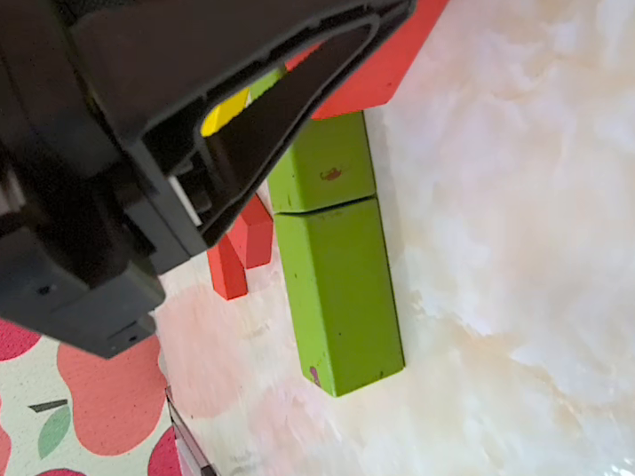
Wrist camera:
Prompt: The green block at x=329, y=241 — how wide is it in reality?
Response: About 3.7 centimeters.

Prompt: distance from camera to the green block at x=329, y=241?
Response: About 20.3 centimeters.

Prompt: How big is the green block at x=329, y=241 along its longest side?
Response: About 5.9 centimeters.

